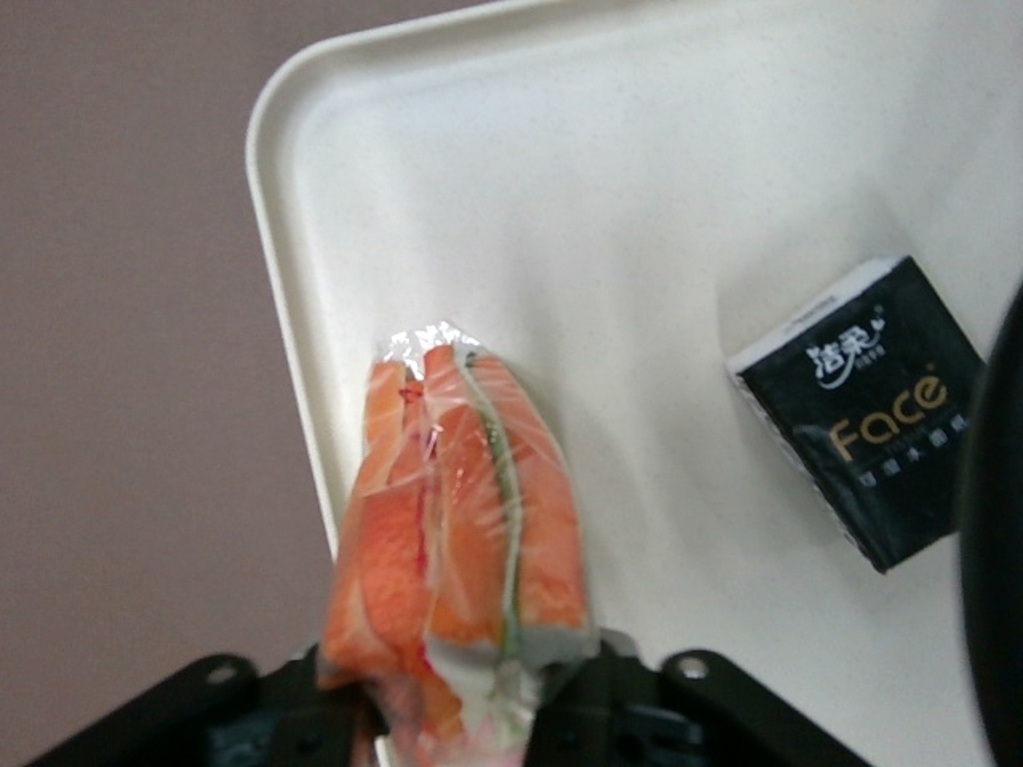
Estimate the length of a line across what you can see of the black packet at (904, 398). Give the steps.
Actual size ≈ 5.3 cm
Opposite edges: (804, 471), (973, 350)
Size in pixels = √((973 - 804)² + (471 - 350)²) = 208 px
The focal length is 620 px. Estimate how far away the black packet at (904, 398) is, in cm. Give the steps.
Depth = focal length × actual size / size in pixels = 620 × 5.3 / 208 = 15.8 cm
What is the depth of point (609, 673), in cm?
10.2
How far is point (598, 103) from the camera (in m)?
0.18
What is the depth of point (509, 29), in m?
0.18
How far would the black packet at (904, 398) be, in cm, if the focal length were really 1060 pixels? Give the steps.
Depth = focal length × actual size / size in pixels = 1060 × 5.3 / 208 = 27.0 cm
